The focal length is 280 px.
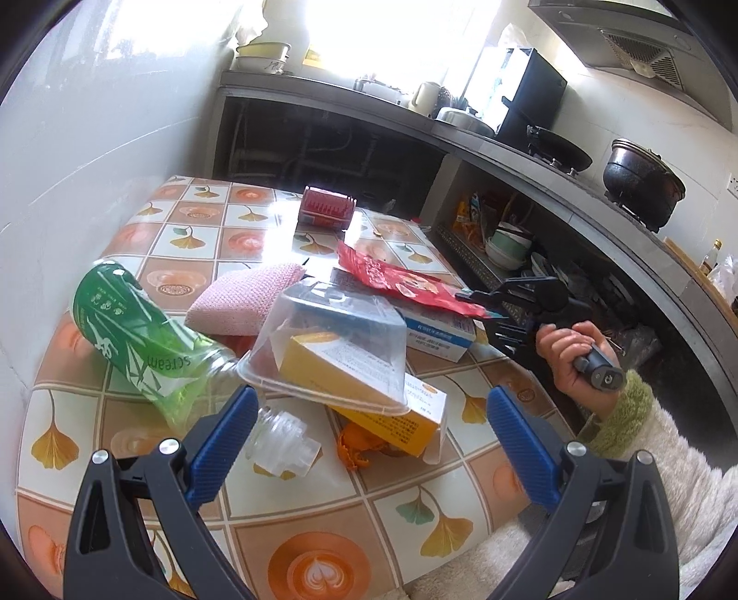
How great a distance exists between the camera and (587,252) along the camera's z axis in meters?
0.91

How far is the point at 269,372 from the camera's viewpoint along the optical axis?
0.484ft

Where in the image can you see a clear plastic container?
(337,333)

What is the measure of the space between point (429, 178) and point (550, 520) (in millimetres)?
1461

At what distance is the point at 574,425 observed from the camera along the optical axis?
0.31 metres

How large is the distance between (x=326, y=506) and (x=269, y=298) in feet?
0.56

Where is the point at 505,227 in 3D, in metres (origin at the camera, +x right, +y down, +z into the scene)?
(0.509, -0.319, 0.945)

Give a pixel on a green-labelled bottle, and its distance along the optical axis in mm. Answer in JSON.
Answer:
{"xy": [139, 333], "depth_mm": 136}

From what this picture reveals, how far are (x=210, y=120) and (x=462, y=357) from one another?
45.21 inches

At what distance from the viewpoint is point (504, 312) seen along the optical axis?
329 mm

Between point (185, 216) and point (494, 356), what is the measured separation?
51.2 centimetres

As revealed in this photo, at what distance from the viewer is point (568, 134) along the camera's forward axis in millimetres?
926

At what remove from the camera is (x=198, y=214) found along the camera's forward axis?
0.39m

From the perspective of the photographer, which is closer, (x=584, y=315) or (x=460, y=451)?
(x=460, y=451)

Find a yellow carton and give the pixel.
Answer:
(392, 422)

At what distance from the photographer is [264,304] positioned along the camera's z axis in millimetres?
225

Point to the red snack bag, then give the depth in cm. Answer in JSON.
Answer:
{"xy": [392, 282], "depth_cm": 29.2}

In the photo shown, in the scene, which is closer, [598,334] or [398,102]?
[598,334]

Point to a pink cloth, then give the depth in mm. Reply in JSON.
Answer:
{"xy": [245, 300], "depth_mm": 225}

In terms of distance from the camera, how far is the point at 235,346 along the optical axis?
226 millimetres

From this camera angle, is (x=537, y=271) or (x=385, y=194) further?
(x=385, y=194)

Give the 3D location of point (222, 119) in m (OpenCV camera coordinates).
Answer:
(-0.581, -0.760, 0.810)
